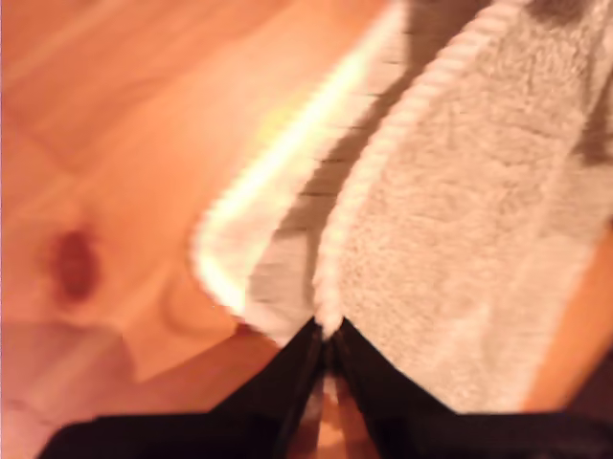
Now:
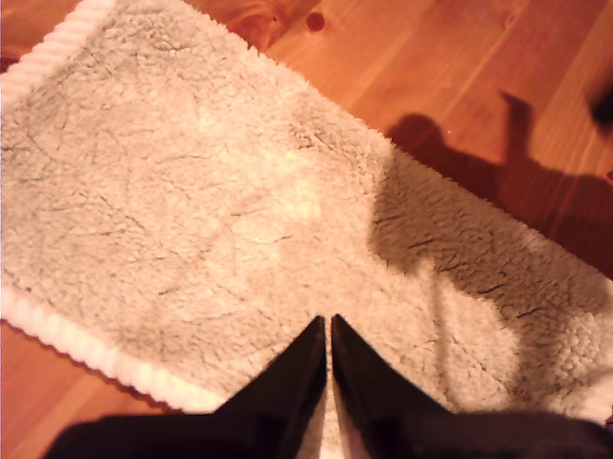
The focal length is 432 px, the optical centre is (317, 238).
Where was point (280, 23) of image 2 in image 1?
out of view
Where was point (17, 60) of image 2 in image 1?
out of view
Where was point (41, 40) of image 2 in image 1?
out of view
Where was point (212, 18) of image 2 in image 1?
out of view
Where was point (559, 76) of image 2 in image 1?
out of view
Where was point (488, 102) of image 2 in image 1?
out of view
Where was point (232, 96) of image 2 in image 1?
out of view
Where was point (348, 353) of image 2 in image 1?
on the gripper
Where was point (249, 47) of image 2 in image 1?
out of view
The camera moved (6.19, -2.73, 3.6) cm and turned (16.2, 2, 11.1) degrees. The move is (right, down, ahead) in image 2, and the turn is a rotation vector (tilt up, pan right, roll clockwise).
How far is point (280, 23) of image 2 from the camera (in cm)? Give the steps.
Same point in image 1: out of view, so can't triangulate
Depth by eye ≈ 23.6 cm
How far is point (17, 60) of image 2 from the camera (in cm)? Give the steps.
Same point in image 1: out of view, so can't triangulate
Depth by eye ≈ 19.3 cm
